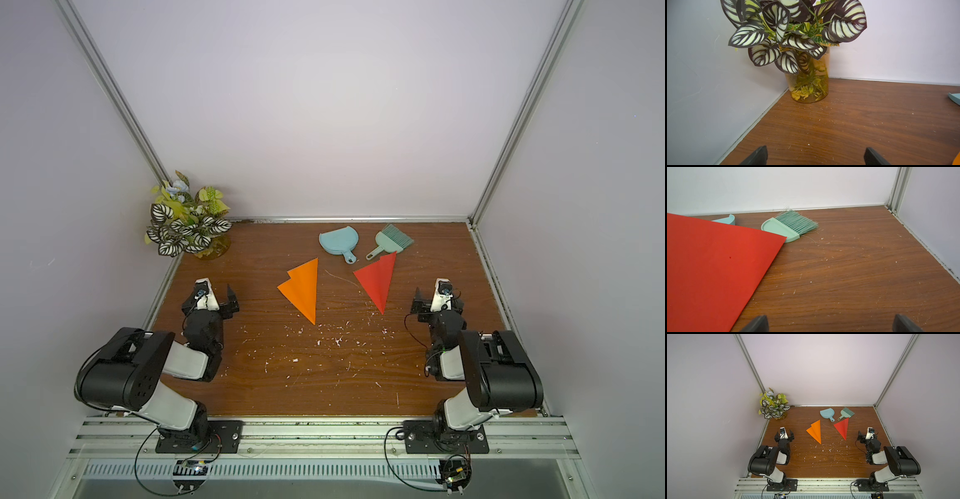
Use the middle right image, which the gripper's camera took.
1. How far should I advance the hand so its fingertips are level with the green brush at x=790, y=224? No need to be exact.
30 centimetres
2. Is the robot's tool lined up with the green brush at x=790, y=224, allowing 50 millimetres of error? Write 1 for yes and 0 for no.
0
